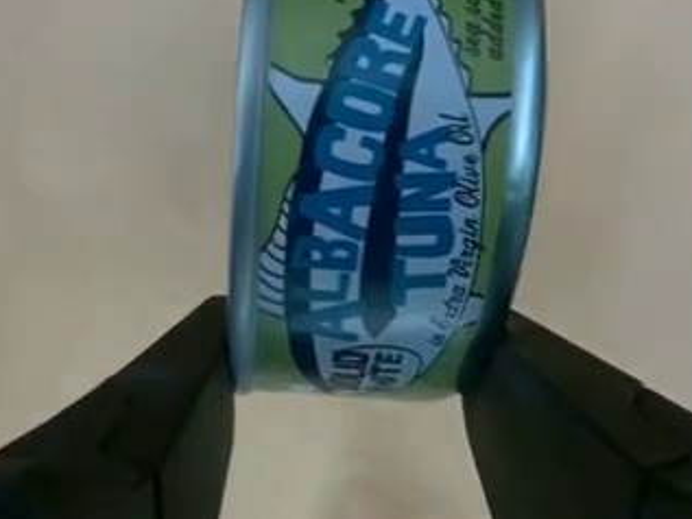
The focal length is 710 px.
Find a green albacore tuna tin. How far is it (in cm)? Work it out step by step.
Position in the image: (394, 53)
Edge pixels: (238, 116), (539, 130)
Size in pixels = sqrt((539 - 238)**2 + (130 - 116)**2) = 301 px
Actual size ~ 3.4 cm
Depth = focal length * actual size / size in pixels = 710 * 3.4 / 301 = 8.0 cm
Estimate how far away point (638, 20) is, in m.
0.162
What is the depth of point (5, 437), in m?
0.189
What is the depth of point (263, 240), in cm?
8.1
